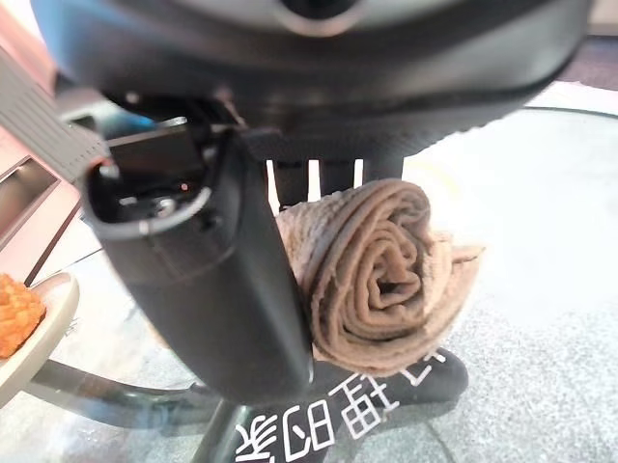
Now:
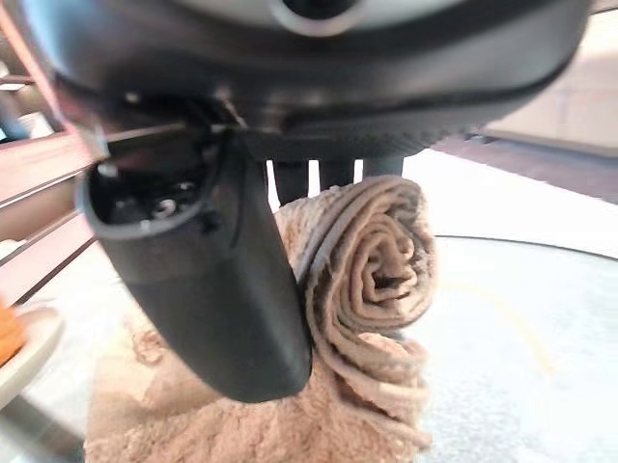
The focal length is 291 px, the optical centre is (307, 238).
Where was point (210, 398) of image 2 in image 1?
hidden
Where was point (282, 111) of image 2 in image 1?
on the gripper
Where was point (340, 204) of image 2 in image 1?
moved
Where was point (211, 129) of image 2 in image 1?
on the gripper
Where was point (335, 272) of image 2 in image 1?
moved
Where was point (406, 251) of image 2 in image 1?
moved
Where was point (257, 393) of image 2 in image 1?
on the gripper
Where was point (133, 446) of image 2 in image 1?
hidden
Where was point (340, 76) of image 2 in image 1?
on the gripper
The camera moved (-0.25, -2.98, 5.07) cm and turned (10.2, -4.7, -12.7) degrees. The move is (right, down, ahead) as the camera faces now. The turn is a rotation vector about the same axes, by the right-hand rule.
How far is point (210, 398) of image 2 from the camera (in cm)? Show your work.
Match in image 1: hidden, so can't triangulate
Estimated depth ~ 13.2 cm
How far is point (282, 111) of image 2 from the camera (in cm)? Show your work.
Match in image 1: it moves with the camera, so can't triangulate
Estimated depth ~ 5.2 cm
